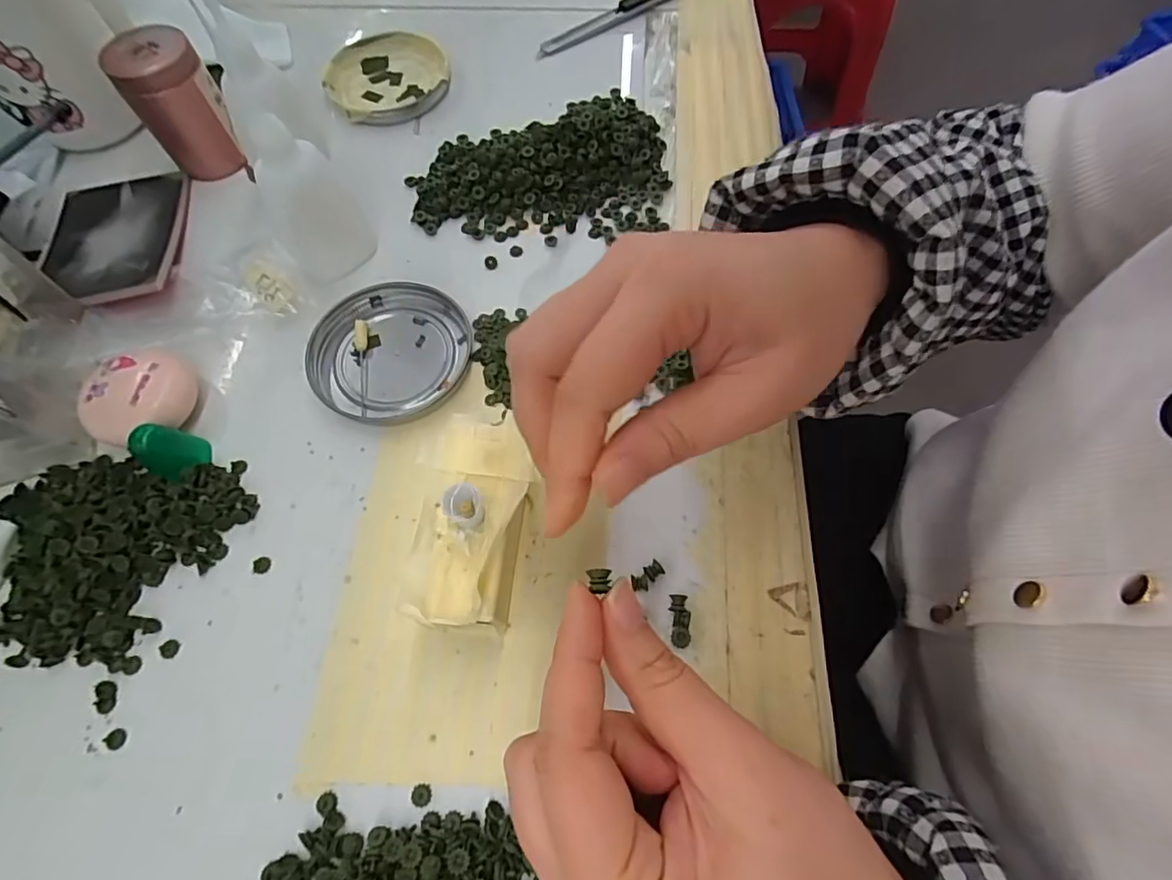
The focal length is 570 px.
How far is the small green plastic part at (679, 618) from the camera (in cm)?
23.2
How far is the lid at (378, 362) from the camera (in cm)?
28.7
